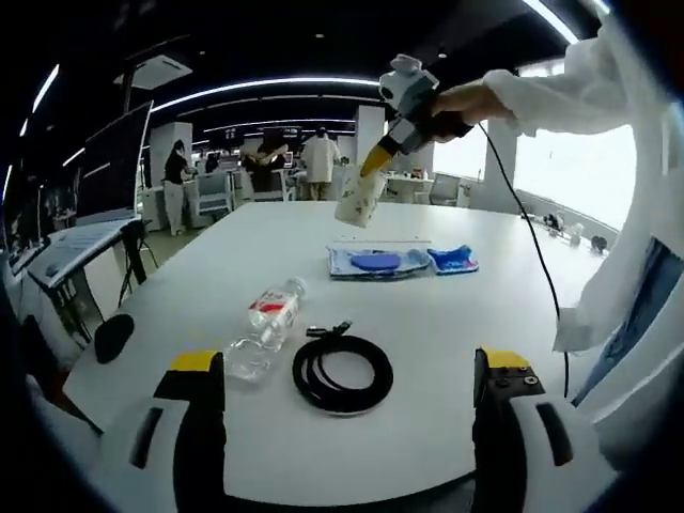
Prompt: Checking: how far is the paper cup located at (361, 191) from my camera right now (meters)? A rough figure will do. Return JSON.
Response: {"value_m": 0.31}

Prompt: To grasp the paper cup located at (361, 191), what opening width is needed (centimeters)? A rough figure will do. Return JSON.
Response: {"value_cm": 5}

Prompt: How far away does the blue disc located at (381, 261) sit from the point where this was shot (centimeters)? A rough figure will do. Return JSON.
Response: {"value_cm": 47}

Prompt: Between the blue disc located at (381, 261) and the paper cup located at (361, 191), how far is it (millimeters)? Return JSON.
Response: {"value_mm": 201}

